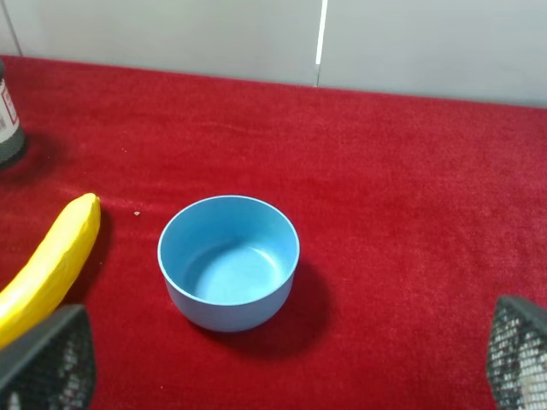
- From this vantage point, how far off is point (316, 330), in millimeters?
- It's roughly 416 millimetres from the lens.
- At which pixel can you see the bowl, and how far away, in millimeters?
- (232, 310), 367 millimetres
